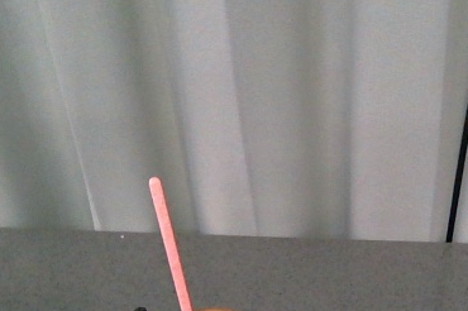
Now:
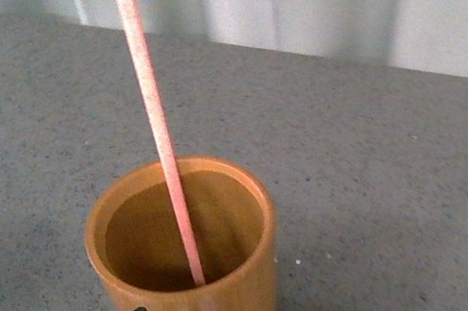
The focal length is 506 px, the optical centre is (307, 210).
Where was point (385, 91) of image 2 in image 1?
[349, 259]
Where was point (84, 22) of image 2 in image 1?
[97, 228]
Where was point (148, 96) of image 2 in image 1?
[174, 267]
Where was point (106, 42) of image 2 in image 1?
[116, 242]
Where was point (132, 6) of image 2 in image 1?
[164, 209]
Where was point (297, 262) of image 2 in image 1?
out of view
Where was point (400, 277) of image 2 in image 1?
out of view
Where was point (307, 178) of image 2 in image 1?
out of view
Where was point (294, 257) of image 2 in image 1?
out of view
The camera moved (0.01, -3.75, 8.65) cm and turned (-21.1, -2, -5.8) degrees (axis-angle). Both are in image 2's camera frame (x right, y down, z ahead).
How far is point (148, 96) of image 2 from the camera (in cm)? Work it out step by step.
In image 1: (174, 267)
Lens distortion: small
Without the rotation = (174, 267) rotated by (21.1, 2, 5.8) degrees = (193, 65)
Disparity in x = 193 - 148 = 45 px
Pixels from centre = 193 - 307 = -114 px
Depth = (focal length * move right - pixels from centre * move ahead) / disparity = (506 * 0.01 - (-114) * 8.65) / 45 = (5.06 - (-986.1)) / 45 = 991.16 / 45 = 22.0 cm
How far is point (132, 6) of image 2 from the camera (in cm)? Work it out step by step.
In image 1: (164, 209)
Lens distortion: small
Without the rotation = (164, 209) rotated by (21.1, 2, 5.8) degrees = (184, 0)
Disparity in x = 184 - 132 = 52 px
Pixels from centre = 184 - 307 = -123 px
Depth = (focal length * move right - pixels from centre * move ahead) / disparity = (506 * 0.01 - (-123) * 8.65) / 52 = (5.06 - (-1063.95)) / 52 = 1069.01 / 52 = 20.6 cm
